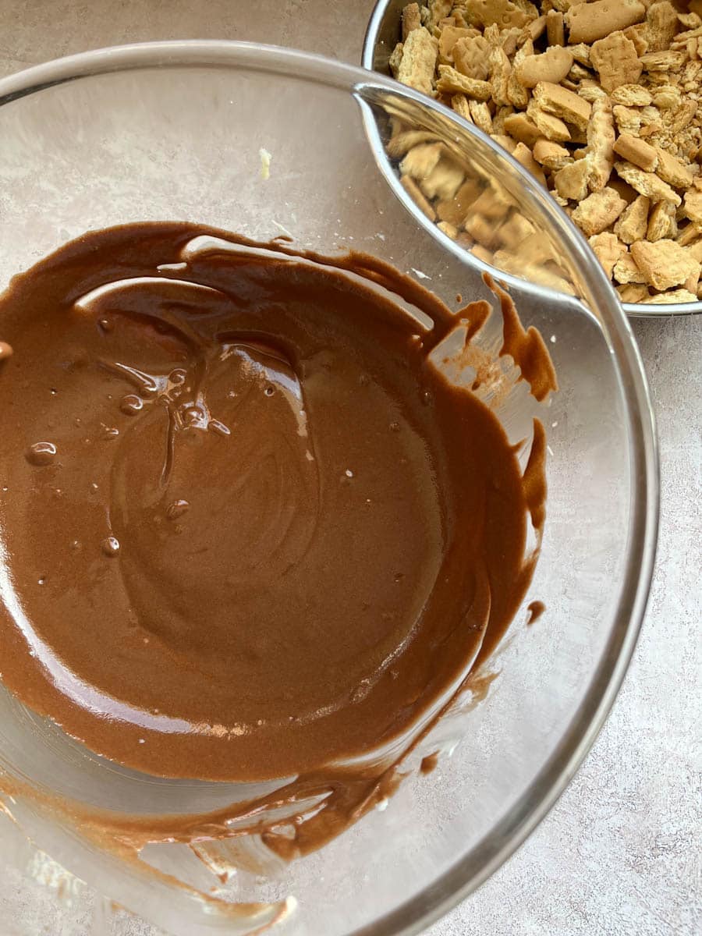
Can the hand, opened 1 inch, get around the broken biscuit piece at (418, 61)? Answer yes or no. -> yes
What is the true 3D distance from the broken biscuit piece at (418, 61) to the crushed biscuit at (600, 144), in inches? -> 3.0 inches
Before I go further, how long is the crushed biscuit at (600, 144), in inches? -> 1.4 inches
